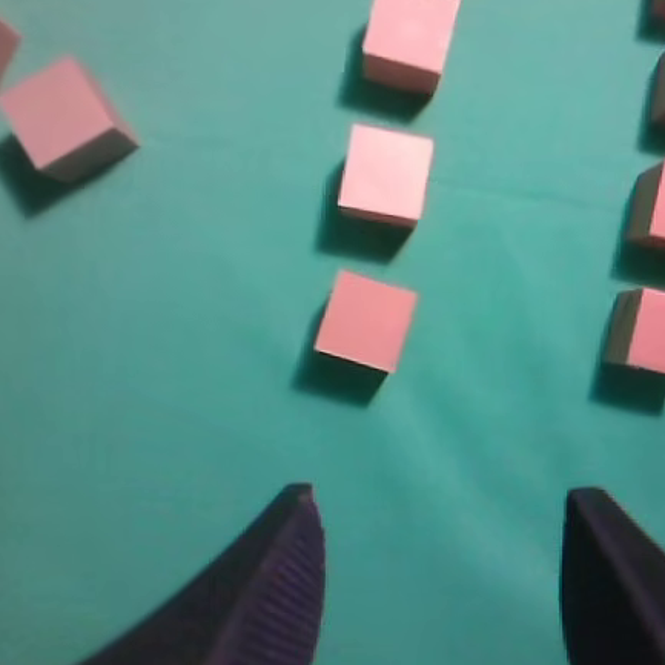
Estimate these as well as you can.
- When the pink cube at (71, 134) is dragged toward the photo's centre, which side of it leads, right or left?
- right
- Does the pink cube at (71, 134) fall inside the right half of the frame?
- no
